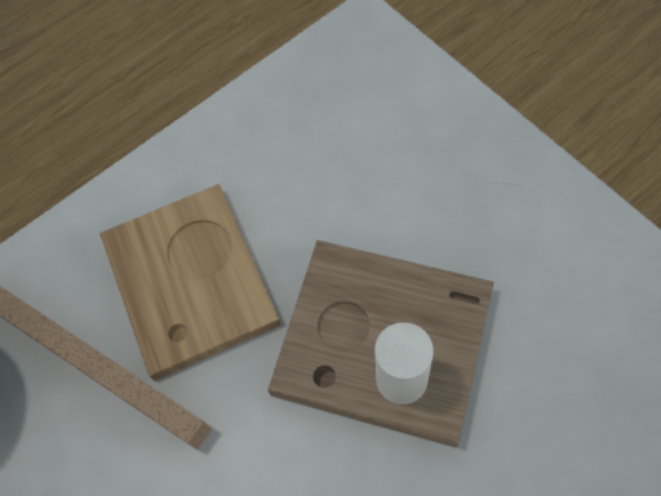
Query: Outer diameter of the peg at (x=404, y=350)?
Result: 2.7 cm.
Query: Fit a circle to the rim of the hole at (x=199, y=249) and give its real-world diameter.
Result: 3.8 cm.
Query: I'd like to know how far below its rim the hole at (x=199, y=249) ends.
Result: 0.3 cm.
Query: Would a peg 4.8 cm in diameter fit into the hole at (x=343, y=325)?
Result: Nope.
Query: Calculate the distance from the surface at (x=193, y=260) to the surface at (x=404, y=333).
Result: 14.8 cm.
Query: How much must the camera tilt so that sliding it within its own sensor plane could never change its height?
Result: 25°.
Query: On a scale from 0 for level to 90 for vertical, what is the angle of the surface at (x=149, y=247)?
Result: 0°.
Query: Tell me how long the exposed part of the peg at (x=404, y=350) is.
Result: 5.0 cm.
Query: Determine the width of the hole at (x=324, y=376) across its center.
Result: 1.2 cm.
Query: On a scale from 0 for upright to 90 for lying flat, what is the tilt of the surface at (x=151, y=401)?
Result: 90°.
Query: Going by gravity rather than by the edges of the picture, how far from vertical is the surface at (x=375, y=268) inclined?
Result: 90°.
